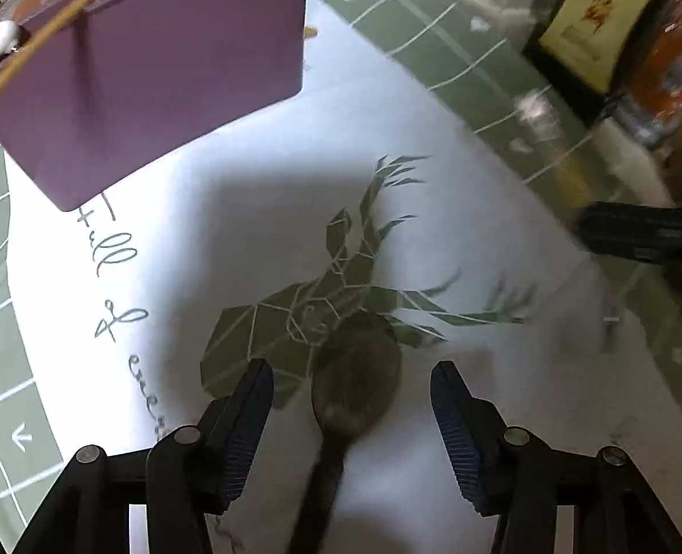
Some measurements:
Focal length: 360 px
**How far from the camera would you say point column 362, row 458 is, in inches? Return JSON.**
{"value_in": 5.1}

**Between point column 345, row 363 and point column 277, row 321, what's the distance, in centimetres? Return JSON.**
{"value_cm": 3.5}

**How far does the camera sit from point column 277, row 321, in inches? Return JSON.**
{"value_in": 6.0}

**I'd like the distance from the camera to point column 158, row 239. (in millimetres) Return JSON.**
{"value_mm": 163}

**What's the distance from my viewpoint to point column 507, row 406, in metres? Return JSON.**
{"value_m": 0.140}

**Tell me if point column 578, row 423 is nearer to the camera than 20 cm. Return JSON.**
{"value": true}

